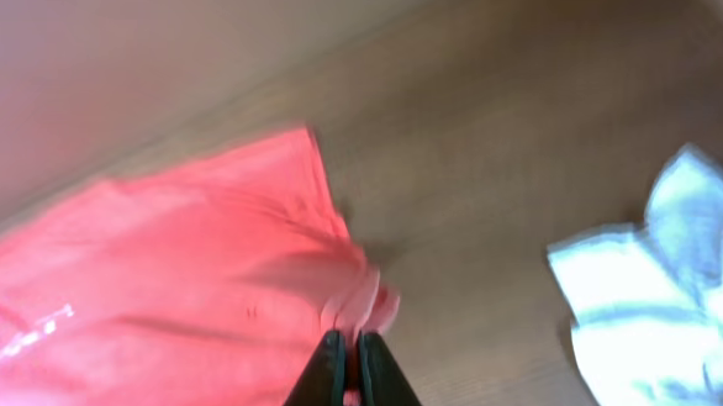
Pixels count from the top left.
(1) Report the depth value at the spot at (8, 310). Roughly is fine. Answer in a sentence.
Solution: The spot at (8, 310) sits about 44cm away.
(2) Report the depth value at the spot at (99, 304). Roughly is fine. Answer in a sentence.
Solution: The spot at (99, 304) sits about 42cm away.
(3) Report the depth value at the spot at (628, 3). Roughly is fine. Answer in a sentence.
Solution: The spot at (628, 3) sits about 40cm away.
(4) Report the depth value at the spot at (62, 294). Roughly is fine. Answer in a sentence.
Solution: The spot at (62, 294) sits about 43cm away.
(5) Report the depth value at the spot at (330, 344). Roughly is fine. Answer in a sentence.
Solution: The spot at (330, 344) sits about 8cm away.
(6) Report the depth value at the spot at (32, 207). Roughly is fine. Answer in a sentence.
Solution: The spot at (32, 207) sits about 47cm away.
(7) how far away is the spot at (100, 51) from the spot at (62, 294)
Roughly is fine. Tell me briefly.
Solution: Straight line: 27cm.
